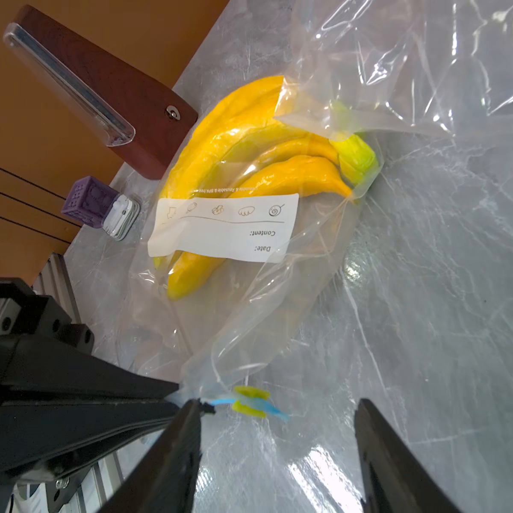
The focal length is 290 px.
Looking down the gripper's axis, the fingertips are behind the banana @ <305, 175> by 15.3 cm.
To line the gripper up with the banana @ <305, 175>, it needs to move 1.9 cm right.
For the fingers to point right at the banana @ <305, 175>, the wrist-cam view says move up.
